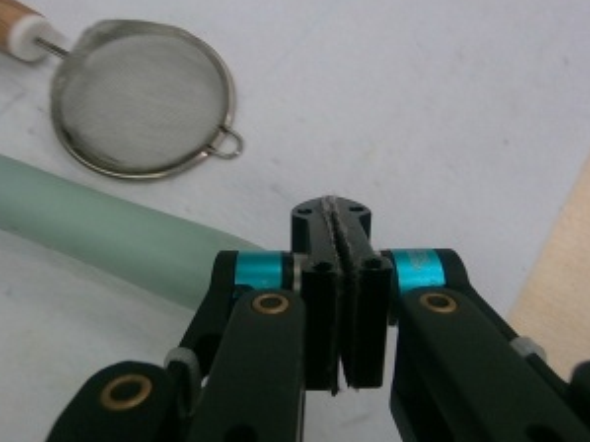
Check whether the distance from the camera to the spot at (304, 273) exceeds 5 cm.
Yes.
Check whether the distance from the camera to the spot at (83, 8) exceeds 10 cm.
Yes.
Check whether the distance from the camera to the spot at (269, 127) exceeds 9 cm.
Yes.
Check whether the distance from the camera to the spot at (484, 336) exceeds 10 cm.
No.
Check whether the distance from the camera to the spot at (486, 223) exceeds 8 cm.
Yes.
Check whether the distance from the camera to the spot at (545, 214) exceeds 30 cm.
No.
